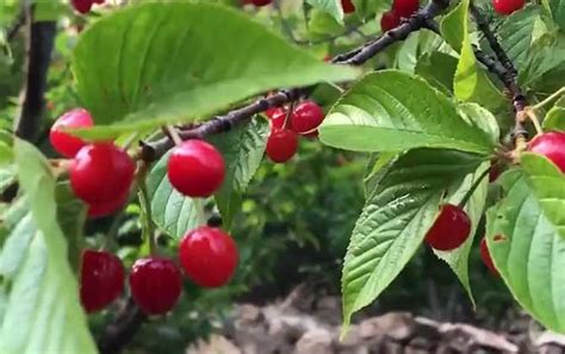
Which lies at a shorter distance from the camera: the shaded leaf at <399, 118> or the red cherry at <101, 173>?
red cherry
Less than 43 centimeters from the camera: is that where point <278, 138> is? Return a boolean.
false
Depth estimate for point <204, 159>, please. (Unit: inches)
17.8
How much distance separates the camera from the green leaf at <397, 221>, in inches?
21.7
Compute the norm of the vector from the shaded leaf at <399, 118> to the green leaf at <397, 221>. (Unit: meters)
0.045
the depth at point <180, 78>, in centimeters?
42.5
